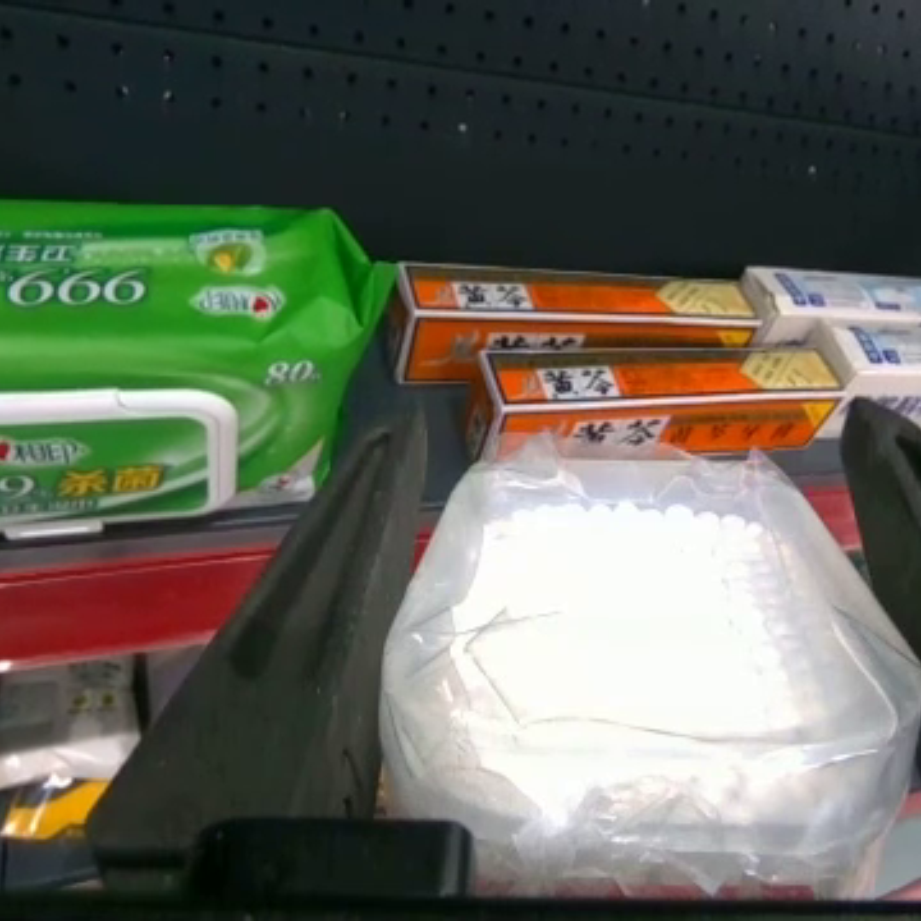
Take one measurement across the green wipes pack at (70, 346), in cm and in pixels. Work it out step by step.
Physical size ≈ 10.6 cm
Edges: (70, 203), (70, 530)
Size in pixels = 530 − 203 = 327 px
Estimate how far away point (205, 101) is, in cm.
48.3
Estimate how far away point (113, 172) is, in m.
0.449
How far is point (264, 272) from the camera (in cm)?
27.1
